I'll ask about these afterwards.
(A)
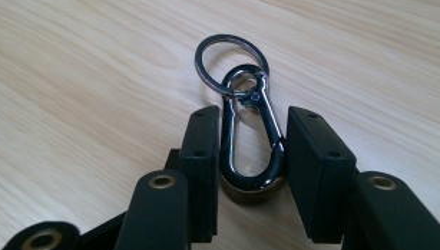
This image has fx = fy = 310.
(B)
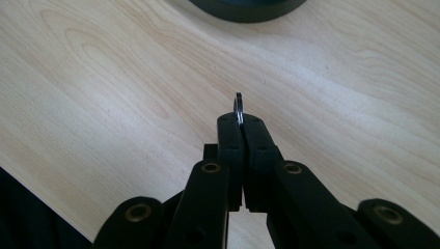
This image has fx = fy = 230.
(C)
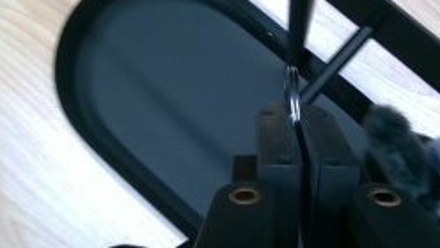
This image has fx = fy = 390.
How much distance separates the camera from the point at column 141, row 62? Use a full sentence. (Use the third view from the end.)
The distance between the lens and the point at column 141, row 62 is 0.132 metres.
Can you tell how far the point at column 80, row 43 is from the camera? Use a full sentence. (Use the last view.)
The camera is separated from the point at column 80, row 43 by 0.321 metres.
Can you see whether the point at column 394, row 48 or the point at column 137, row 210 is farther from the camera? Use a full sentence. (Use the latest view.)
Given the point at column 394, row 48 and the point at column 137, row 210, the farther one from the lens is the point at column 137, row 210.
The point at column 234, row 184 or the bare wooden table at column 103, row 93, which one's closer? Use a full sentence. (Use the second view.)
Weighing the bare wooden table at column 103, row 93 against the point at column 234, row 184 for camera distance, the nearer is the point at column 234, row 184.
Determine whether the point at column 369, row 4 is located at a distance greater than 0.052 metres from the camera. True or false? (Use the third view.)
true
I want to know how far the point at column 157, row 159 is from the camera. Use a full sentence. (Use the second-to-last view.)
Relative to the camera, the point at column 157, row 159 sits at a depth of 0.204 metres.
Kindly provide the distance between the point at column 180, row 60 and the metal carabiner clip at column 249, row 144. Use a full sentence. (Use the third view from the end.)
Measured point to point, the point at column 180, row 60 and the metal carabiner clip at column 249, row 144 are 0.052 metres apart.
